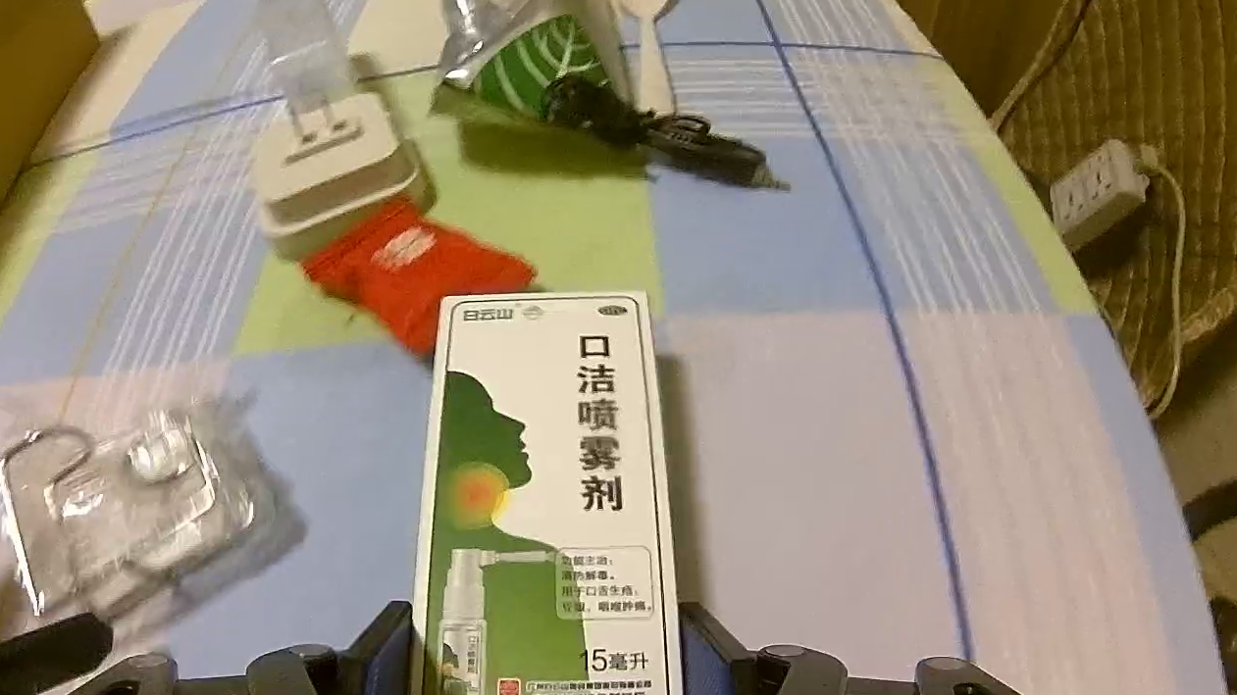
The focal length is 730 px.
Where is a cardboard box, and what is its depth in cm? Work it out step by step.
Pixel: (543, 554)
Opposite edges: (421, 518), (669, 518)
Apparent size = 669 - 421 = 248 px
True size ≈ 4.7 cm
Depth = focal length × true size / apparent size = 730 × 4.7 / 248 = 13.8 cm
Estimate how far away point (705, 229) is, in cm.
24.5
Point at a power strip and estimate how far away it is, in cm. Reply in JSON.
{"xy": [1105, 187], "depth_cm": 49.8}
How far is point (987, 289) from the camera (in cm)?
21.8
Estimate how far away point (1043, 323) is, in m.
0.21
